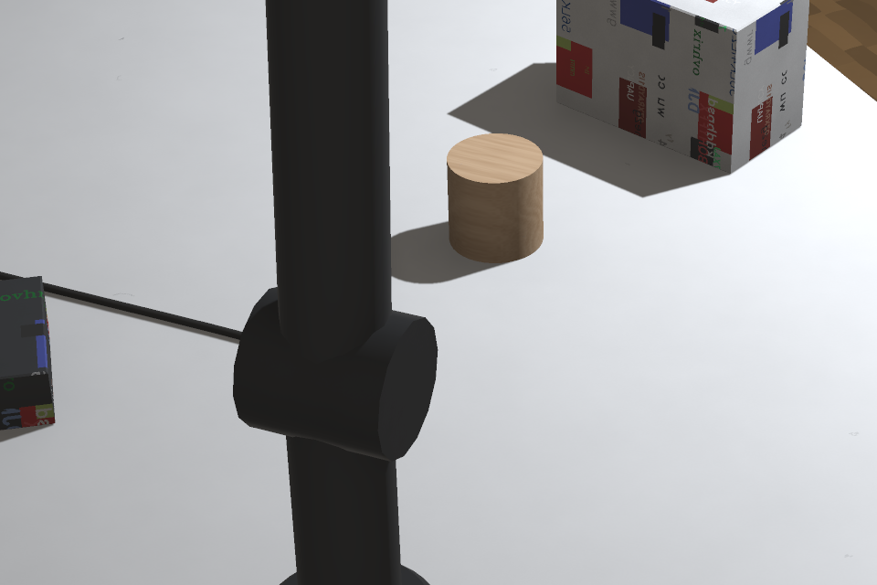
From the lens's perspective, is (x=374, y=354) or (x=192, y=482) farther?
(x=192, y=482)

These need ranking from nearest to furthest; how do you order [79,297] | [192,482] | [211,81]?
[192,482] < [79,297] < [211,81]

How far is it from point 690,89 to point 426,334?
16.62 inches

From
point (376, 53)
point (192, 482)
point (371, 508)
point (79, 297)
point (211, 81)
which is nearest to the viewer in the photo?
point (376, 53)

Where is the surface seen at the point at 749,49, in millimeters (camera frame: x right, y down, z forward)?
(157, -123, 1245)

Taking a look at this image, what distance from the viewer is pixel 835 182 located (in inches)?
49.90

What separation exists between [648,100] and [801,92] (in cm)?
8.2

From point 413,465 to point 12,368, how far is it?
0.185m

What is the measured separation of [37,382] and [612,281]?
285mm

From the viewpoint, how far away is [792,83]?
1.290 meters

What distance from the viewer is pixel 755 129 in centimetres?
127.9

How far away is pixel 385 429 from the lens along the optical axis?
86.9 cm

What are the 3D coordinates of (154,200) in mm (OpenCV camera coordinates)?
(-146, -47, 1271)

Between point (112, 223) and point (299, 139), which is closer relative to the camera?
point (299, 139)

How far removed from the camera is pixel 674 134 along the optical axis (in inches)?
50.84

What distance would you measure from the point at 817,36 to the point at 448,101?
1489 millimetres

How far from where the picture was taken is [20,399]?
3.623ft

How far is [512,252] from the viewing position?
1.212 meters

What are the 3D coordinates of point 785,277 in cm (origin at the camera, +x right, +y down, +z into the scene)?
(16.8, -0.7, 119.7)

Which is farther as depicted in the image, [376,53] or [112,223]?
[112,223]

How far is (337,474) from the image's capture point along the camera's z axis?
0.893m

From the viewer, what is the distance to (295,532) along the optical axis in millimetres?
924

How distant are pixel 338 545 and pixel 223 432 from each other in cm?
20.6
